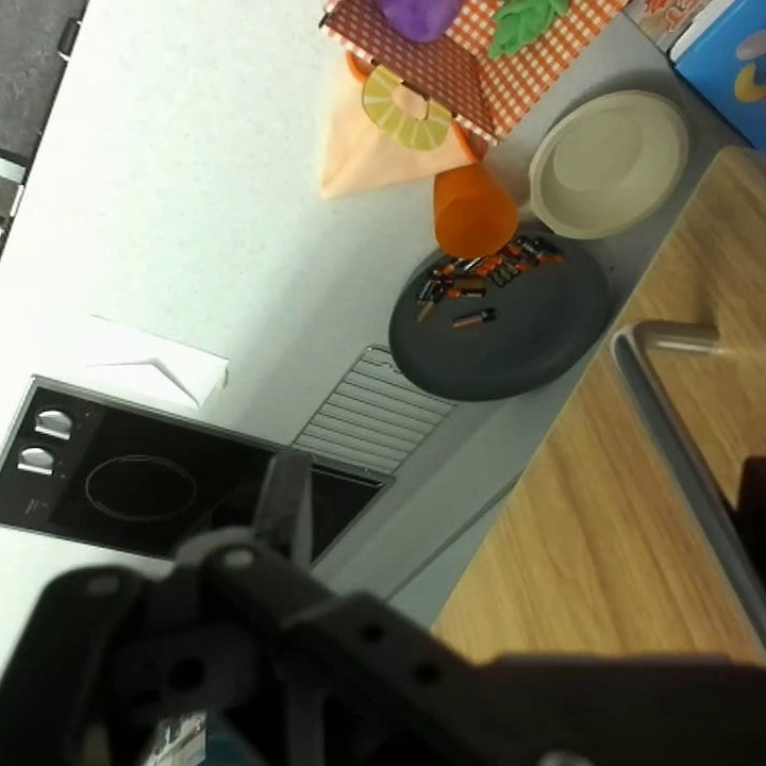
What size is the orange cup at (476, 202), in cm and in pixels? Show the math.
True span ~ 8.8 cm
Endpoints: (476, 163), (476, 256)
Span in the image = 256 - 163 = 93 px
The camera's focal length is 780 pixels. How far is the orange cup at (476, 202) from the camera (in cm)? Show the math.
Depth = focal length * true span / span in the image = 780 * 8.8 / 93 = 73.8 cm
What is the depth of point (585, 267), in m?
0.88
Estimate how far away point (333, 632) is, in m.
0.09
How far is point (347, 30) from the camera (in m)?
0.58
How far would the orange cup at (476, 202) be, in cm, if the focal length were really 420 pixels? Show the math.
Depth = focal length * true span / span in the image = 420 * 8.8 / 93 = 39.7 cm
